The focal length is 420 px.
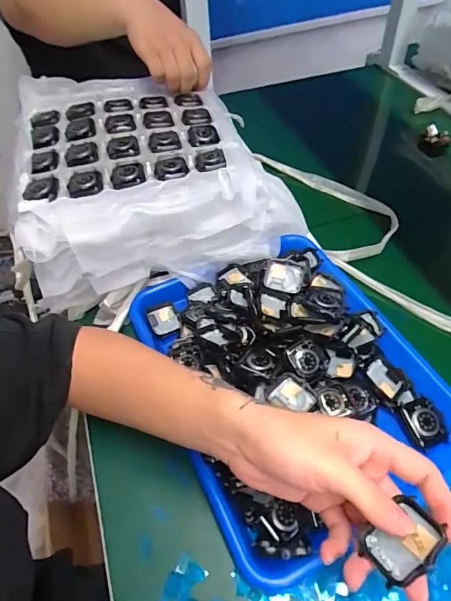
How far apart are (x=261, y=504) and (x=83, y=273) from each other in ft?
1.014

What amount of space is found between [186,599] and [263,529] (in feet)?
0.265

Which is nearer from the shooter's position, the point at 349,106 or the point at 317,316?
the point at 317,316

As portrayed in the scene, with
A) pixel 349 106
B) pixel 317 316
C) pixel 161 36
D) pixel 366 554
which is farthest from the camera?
pixel 349 106

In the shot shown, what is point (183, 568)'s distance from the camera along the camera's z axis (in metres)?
0.351

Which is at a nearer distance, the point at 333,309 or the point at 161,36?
the point at 333,309

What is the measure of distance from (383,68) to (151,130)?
63.3cm

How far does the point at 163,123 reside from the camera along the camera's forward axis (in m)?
0.556

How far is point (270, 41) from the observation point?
143.7cm

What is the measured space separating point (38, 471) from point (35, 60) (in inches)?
37.13

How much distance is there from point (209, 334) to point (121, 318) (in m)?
0.111

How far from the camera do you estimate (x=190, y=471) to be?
404mm

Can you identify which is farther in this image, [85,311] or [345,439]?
[85,311]

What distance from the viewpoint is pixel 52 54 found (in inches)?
37.25

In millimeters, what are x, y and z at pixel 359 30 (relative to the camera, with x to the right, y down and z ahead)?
(479, -965, 1503)

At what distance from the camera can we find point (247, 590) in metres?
0.340

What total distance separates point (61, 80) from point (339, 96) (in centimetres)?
65.4

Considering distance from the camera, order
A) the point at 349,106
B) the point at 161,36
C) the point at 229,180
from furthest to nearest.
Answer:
the point at 349,106 > the point at 161,36 > the point at 229,180

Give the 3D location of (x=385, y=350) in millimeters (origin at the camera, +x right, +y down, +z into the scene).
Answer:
(168, 52, 440)

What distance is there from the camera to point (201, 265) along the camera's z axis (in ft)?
1.730

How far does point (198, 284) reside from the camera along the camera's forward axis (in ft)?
1.705

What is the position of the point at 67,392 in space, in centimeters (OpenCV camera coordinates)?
(-15.0, 8.7, 39.7)

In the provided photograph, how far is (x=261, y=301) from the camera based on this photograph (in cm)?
46.0
